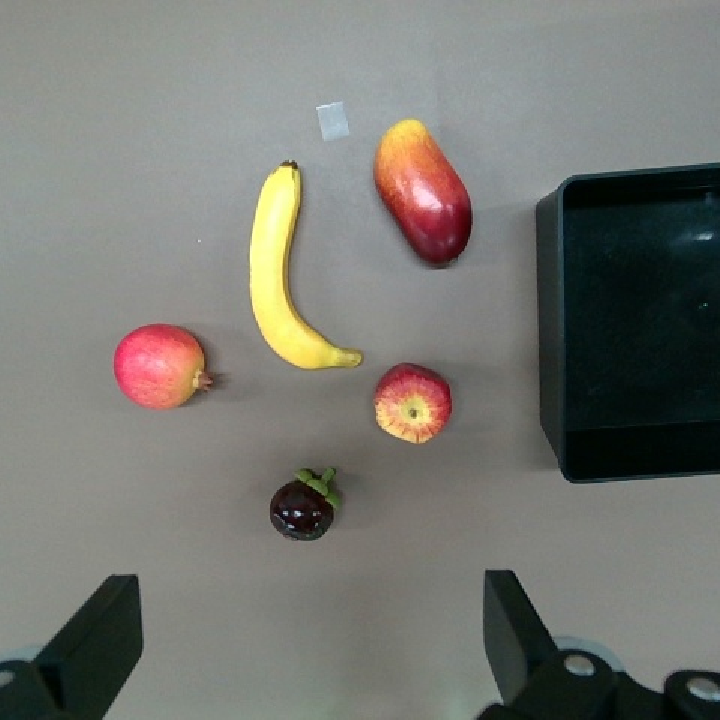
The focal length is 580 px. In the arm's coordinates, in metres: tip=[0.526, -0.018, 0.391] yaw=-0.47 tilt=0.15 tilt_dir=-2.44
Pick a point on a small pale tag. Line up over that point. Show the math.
Small pale tag: at (335, 122)
Spot straight below the gripper: (366, 338)
Error right in the image ≈ -0.024 m
Error up in the image ≈ 0.192 m
Image right, in the arm's axes = (cos(yaw), sin(yaw)) = (cos(-0.47), sin(-0.47)) = (0.892, -0.453)
Image up, in the arm's axes = (-sin(yaw), cos(yaw)) = (0.453, 0.892)
Move = error right · image right + error up · image up = -0.024 · (0.892, -0.453) + 0.192 · (0.453, 0.892) = (0.066, 0.182) m
New position = tip + move = (0.526, -0.018) + (0.066, 0.182) = (0.592, 0.164) m
Length of the move = √(0.066² + 0.182²) = 0.194 m
Lined up already (within 0.02 m)? 0.194 ≥ 0.02, so no
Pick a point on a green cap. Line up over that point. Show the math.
Green cap: at (312, 480)
Spot straight below the gripper: (366, 338)
Error right in the image ≈ -0.052 m
Error up in the image ≈ -0.134 m
Image right, in the arm's axes = (cos(yaw), sin(yaw)) = (cos(-0.47), sin(-0.47)) = (0.892, -0.453)
Image up, in the arm's axes = (-sin(yaw), cos(yaw)) = (0.453, 0.892)
Move = error right · image right + error up · image up = -0.052 · (0.892, -0.453) + (-0.134) · (0.453, 0.892) = (-0.107, -0.096) m
New position = tip + move = (0.526, -0.018) + (-0.107, -0.096) = (0.419, -0.114) m
Length of the move = √((-0.107)² + (-0.096)²) = 0.144 m
Lined up already (within 0.02 m)? 0.144 ≥ 0.02, so no
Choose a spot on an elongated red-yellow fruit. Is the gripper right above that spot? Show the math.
Elongated red-yellow fruit: at (423, 194)
Spot straight below the gripper: (366, 338)
Error right in the image ≈ 0.049 m
Error up in the image ≈ 0.126 m
Image right, in the arm's axes = (cos(yaw), sin(yaw)) = (cos(-0.47), sin(-0.47)) = (0.892, -0.453)
Image up, in the arm's axes = (-sin(yaw), cos(yaw)) = (0.453, 0.892)
Move = error right · image right + error up · image up = 0.049 · (0.892, -0.453) + 0.126 · (0.453, 0.892) = (0.101, 0.090) m
New position = tip + move = (0.526, -0.018) + (0.101, 0.090) = (0.627, 0.072) m
Length of the move = √(0.101² + 0.090²) = 0.135 m
Lined up (within 0.02 m)? 0.135 ≥ 0.02, so no
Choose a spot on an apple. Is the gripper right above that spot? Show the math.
Apple: at (411, 402)
Spot straight below the gripper: (366, 338)
Error right in the image ≈ 0.041 m
Error up in the image ≈ -0.047 m
Image right, in the arm's axes = (cos(yaw), sin(yaw)) = (cos(-0.47), sin(-0.47)) = (0.892, -0.453)
Image up, in the arm's axes = (-sin(yaw), cos(yaw)) = (0.453, 0.892)
Move = error right · image right + error up · image up = 0.041 · (0.892, -0.453) + (-0.047) · (0.453, 0.892) = (0.015, -0.060) m
New position = tip + move = (0.526, -0.018) + (0.015, -0.060) = (0.541, -0.078) m
Length of the move = √(0.015² + (-0.060)²) = 0.062 m
Lined up (within 0.02 m)? 0.062 ≥ 0.02, so no
